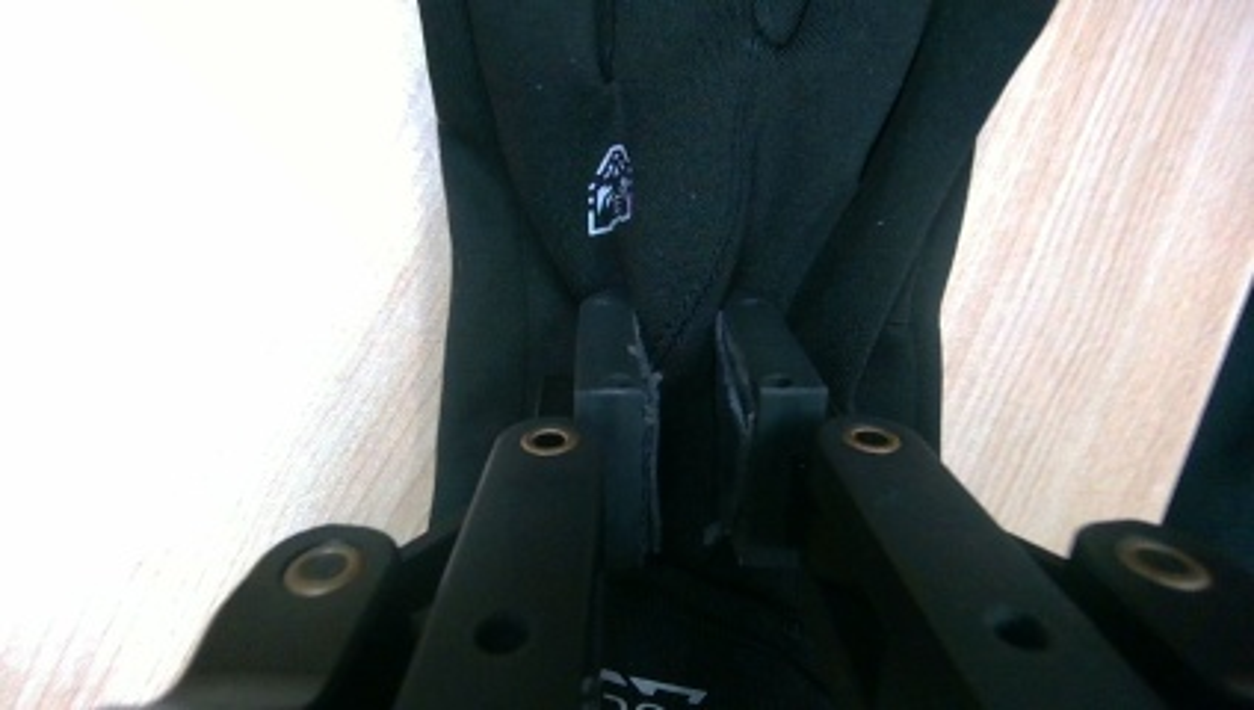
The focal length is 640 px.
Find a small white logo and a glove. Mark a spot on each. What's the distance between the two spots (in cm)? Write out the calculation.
Small white logo: at (613, 193), depth: about 9.8 cm
Glove: at (711, 152), depth: about 9.8 cm
Gap in the image plane: about 1.6 cm
Depth gap = 9.8 - 9.8 = 0.0 cm
Straight-line distance = sqrt(gap in the image plane^2 + depth gap^2) = sqrt(1.6^2 + 0.0^2) = 1.6 cm
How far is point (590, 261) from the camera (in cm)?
10.0
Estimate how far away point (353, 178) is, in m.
0.118
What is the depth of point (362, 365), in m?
0.117
